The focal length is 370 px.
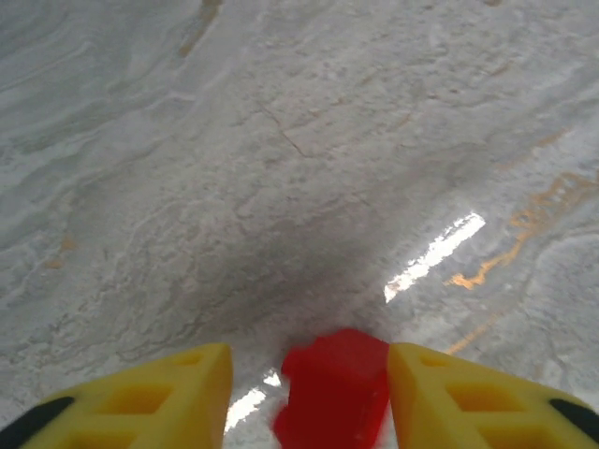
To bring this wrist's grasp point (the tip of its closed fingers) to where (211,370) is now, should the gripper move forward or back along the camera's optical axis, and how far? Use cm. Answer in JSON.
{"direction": "back", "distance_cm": 1.9}

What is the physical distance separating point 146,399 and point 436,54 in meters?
0.120

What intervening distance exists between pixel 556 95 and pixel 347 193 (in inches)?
2.92

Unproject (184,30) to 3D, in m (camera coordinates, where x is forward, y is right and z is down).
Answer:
(0.106, -0.035, -0.057)

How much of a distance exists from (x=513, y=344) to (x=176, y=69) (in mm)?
140

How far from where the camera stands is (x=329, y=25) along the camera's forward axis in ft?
0.356

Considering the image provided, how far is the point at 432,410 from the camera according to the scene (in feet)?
0.197

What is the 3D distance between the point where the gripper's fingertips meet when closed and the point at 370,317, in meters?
0.033

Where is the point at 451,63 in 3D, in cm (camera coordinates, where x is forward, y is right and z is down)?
(11.3, 4.6, -5.0)

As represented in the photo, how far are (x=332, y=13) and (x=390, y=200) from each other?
5.9cm

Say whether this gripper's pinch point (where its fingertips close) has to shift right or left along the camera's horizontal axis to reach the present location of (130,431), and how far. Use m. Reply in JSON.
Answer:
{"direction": "left", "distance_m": 0.029}

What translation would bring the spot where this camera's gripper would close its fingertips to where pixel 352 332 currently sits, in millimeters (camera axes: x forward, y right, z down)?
(23, 14, -1)

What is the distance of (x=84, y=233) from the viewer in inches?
4.31

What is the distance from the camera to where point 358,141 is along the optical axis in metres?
0.113

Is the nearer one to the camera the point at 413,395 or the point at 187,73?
the point at 413,395

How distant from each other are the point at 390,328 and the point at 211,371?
66mm

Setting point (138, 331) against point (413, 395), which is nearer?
point (413, 395)

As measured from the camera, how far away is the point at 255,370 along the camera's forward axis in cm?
11.8

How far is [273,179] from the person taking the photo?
0.112 meters

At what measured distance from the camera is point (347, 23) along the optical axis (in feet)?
0.358

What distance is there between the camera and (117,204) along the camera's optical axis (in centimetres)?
10.9

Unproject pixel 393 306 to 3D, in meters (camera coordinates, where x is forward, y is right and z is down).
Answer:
(0.119, 0.029, 0.026)

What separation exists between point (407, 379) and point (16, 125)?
4.89 inches

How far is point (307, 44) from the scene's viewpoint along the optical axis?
109 mm
